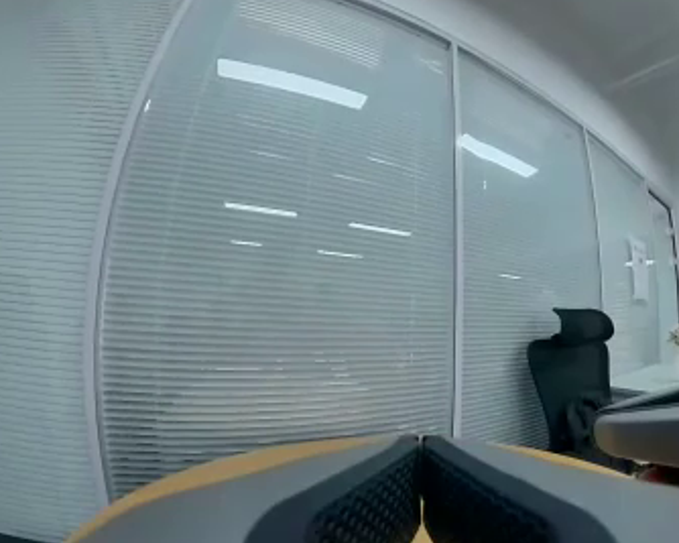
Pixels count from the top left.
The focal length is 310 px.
### how far away is the spot at (277, 188) from the spot at (464, 352)
Measure in centimetres. A rough figure will do.
Approximately 83 cm.

### How far into the scene is the spot at (318, 214), counting from the camera? Measure in centimetres. A rough figure will do.
Approximately 94 cm.

### Give the depth of the spot at (655, 190) relative to the camera. Measure in centimetres. A rough figure will do.
Approximately 189 cm.

### Estimate how far from the lens the spot at (511, 78) is. Measure in centimetres. A rough figure will do.
Approximately 132 cm.

### Measure how far the spot at (511, 78) and the spot at (318, 214) are from each other. Measure in centimetres. A rough figure will do.
Approximately 133 cm.

### Could you check which is nearer to the camera, the spot at (594, 62) or the spot at (464, 352)?
The spot at (464, 352).

### What is the depth value of the spot at (277, 188)? Measure in centimetres. A rough figure will do.
Approximately 92 cm.

### Report the point-to-point distance between the spot at (594, 62) and the spot at (161, 220). Measure in centimetres. A rough figure will do.
Approximately 328 cm.

